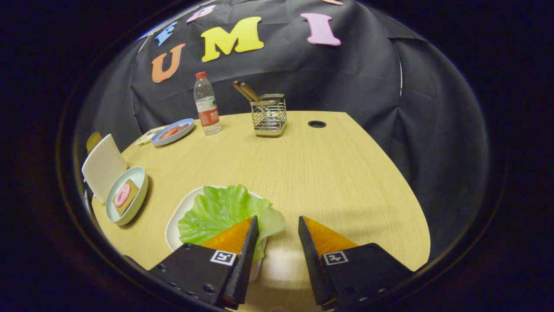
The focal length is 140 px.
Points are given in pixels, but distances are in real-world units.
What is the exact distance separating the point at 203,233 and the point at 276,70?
0.726 m

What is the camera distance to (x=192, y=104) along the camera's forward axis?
64.7cm

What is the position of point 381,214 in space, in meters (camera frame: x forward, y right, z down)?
(0.144, 0.143, 0.091)

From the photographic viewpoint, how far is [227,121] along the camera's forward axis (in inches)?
20.54

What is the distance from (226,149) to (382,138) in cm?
81.3

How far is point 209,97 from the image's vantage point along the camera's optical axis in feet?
1.123

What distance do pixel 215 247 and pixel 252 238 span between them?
0.037 metres

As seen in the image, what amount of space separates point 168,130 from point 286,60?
67.9 cm

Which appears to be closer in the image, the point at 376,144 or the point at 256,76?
the point at 376,144

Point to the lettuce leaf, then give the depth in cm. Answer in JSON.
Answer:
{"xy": [220, 214], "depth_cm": 14.6}

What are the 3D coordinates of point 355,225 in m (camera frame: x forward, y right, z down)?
(0.141, 0.095, 0.098)

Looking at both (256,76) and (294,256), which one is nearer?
(294,256)

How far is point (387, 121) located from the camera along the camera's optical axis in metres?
0.596

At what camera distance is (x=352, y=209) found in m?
0.163

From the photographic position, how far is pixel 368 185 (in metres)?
0.195

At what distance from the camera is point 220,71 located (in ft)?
1.783

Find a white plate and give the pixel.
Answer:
(173, 227)

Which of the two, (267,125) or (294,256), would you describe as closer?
(294,256)

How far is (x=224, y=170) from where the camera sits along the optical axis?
0.258 m
